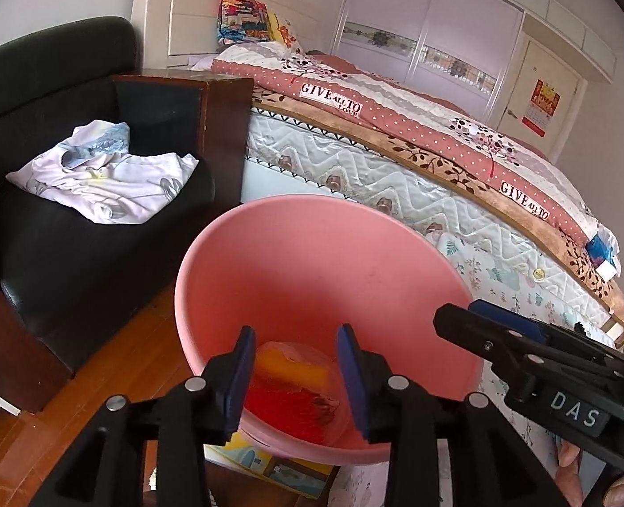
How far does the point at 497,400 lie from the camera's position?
0.573 feet

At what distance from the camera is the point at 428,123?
650 mm

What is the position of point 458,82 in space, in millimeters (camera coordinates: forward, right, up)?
(2044, 1476, 1714)

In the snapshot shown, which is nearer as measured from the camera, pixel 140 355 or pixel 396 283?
pixel 396 283

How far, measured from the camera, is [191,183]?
1.853ft

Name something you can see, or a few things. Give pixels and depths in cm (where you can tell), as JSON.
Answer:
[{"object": "black armchair", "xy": [56, 212]}, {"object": "bed", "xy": [411, 141], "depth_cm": 63.0}, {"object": "pink plastic bin", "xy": [300, 265], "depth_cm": 28.6}]

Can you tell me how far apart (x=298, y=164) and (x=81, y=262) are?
60.7cm

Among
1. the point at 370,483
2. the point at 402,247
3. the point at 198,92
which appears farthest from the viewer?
the point at 198,92

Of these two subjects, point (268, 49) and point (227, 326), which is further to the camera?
point (268, 49)

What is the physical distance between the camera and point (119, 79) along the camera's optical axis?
57.5 cm

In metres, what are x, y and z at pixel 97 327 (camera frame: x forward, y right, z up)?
(0.461, -0.482, -0.163)

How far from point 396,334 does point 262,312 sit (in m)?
0.148

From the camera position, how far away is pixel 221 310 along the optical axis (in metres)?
0.211

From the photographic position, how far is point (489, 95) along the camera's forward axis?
1.957 meters

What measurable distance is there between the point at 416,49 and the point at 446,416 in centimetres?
306.2

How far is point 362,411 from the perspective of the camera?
2.87 inches

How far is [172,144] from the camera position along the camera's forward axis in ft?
2.028

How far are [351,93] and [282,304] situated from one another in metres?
0.626
